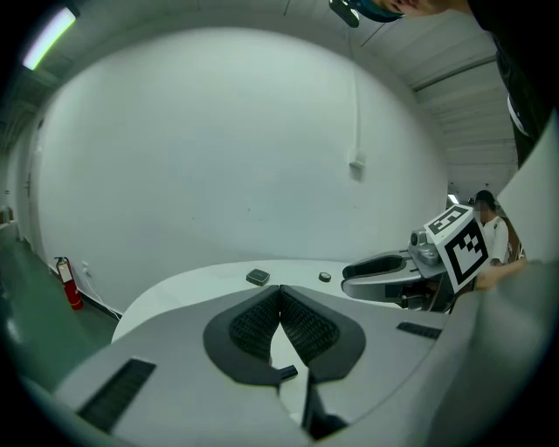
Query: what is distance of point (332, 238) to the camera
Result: roughly 0.710 m
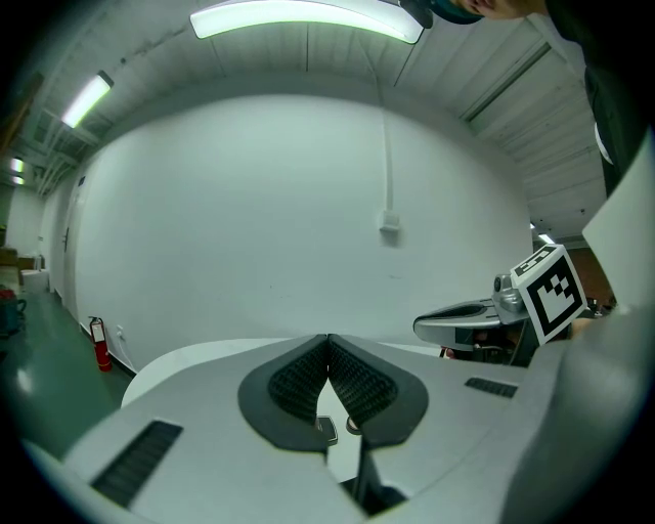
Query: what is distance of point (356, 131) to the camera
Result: roughly 0.788 m
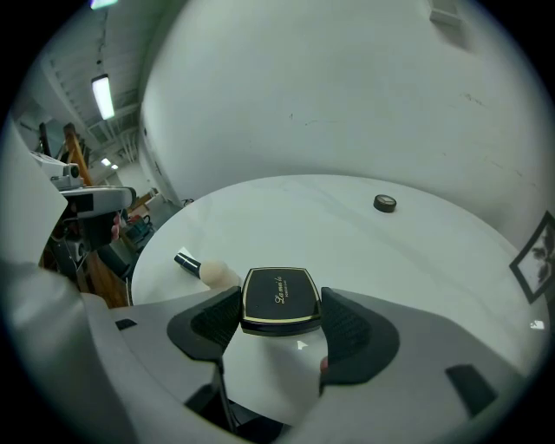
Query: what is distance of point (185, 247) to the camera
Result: roughly 0.258 m
